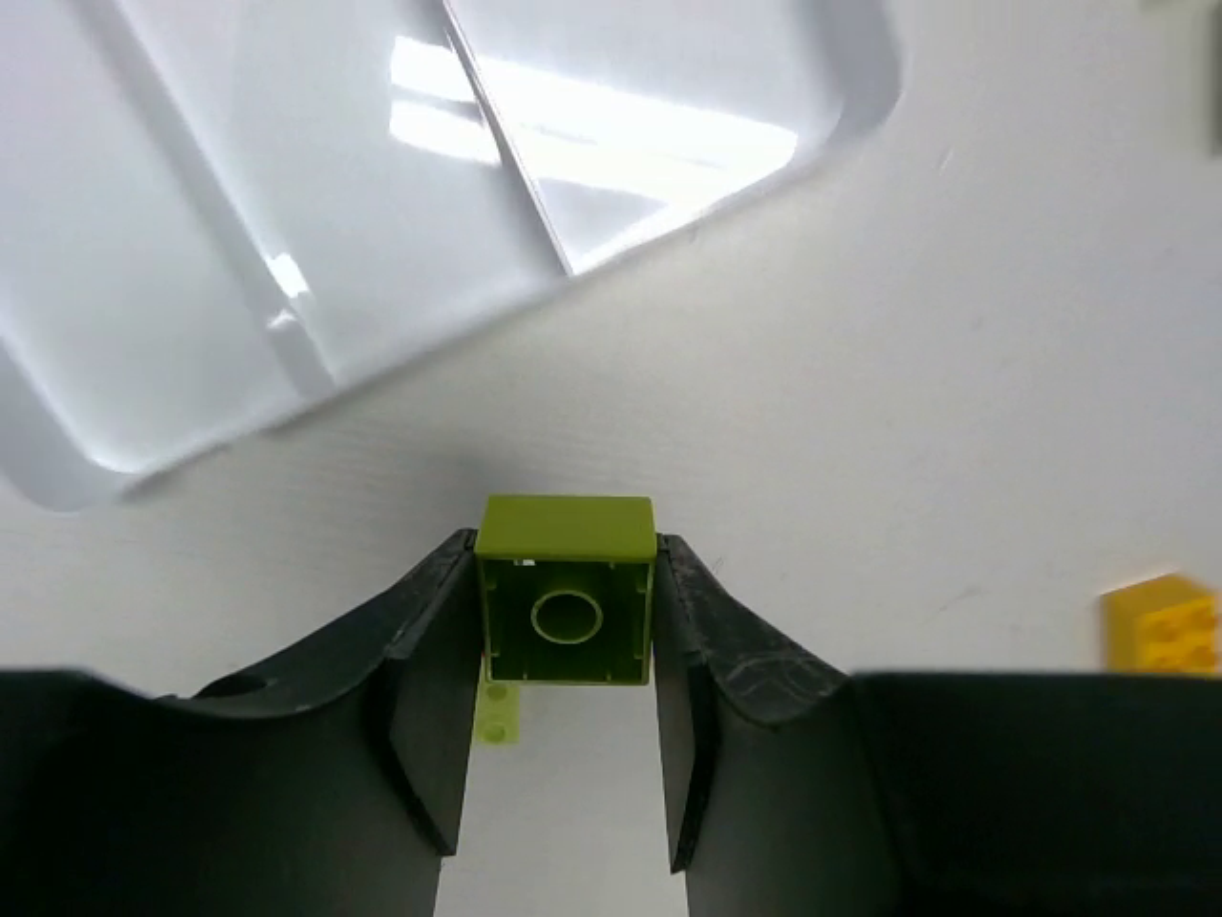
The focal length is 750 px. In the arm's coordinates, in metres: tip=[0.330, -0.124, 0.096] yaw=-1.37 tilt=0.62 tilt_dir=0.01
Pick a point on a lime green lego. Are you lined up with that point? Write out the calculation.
Lime green lego: at (566, 562)
Going straight down, the gripper lands at: (569, 550)
Gap right in the image ~ -0.003 m
Gap up in the image ~ 0.003 m
Image right, in the arm's axes = (cos(yaw), sin(yaw)) = (cos(-1.37), sin(-1.37)) = (0.199, -0.980)
Image up, in the arm's axes = (-sin(yaw), cos(yaw)) = (0.980, 0.199)
Move = gap right * image right + gap up * image up = -0.003 * (0.199, -0.980) + 0.003 * (0.980, 0.199) = (0.002, 0.004) m
Target = tip + move = (0.330, -0.124) + (0.002, 0.004) = (0.332, -0.120) m
Length of the move = sqrt(0.002**2 + 0.004**2) = 0.004 m
Lined up (within 0.02 m)? 0.004 < 0.02, so yes
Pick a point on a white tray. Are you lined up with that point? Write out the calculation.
White tray: at (264, 199)
Going straight down, the gripper lands at: (569, 550)
Gap right in the image ~ -0.078 m
Gap up in the image ~ 0.071 m
Image right, in the arm's axes = (cos(yaw), sin(yaw)) = (cos(-1.37), sin(-1.37)) = (0.199, -0.980)
Image up, in the arm's axes = (-sin(yaw), cos(yaw)) = (0.980, 0.199)
Move = gap right * image right + gap up * image up = -0.078 * (0.199, -0.980) + 0.071 * (0.980, 0.199) = (0.054, 0.091) m
Target = tip + move = (0.330, -0.124) + (0.054, 0.091) = (0.384, -0.033) m
Length of the move = sqrt(0.054**2 + 0.091**2) = 0.106 m
Lined up (within 0.02 m)? 0.106 >= 0.02, so no
